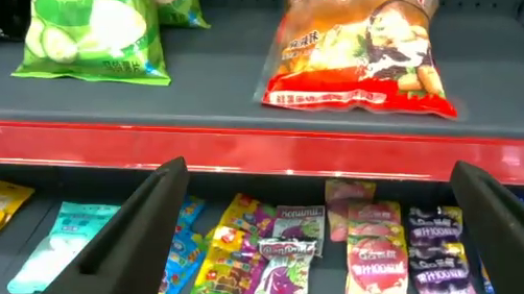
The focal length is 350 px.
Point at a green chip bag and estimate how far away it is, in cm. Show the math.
Location: (93, 32)
Edge pixels: (29, 31), (159, 39)
Size in pixels = √((159 - 29)² + (39 - 31)²) = 130 px
Physical size ≈ 12.7 cm
Depth = focal length × physical size / size in pixels = 350 × 12.7 / 130 = 34.2 cm
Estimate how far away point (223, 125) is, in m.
0.308
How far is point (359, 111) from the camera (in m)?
0.320
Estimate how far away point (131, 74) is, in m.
0.352
